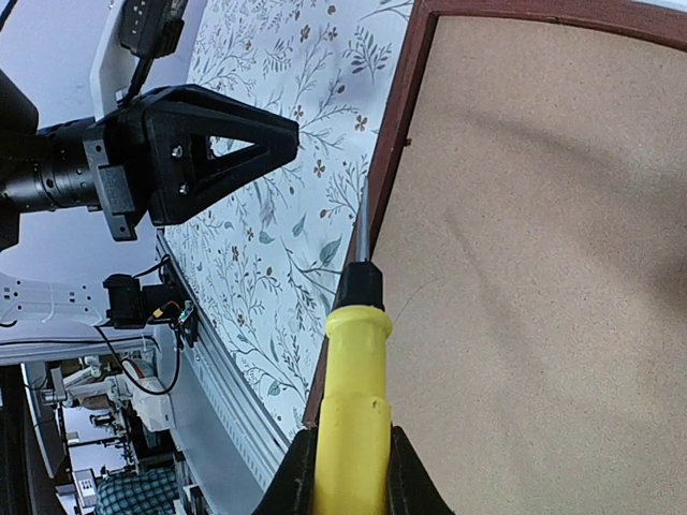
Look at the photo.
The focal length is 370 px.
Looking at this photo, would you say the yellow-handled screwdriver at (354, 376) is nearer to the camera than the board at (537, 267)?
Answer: Yes
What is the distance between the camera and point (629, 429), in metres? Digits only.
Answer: 0.113
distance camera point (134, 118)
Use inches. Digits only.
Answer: 5.9
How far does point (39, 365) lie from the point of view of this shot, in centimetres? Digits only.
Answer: 72.9
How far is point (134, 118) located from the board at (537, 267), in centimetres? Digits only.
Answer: 20.4
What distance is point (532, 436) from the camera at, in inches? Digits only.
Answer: 5.9
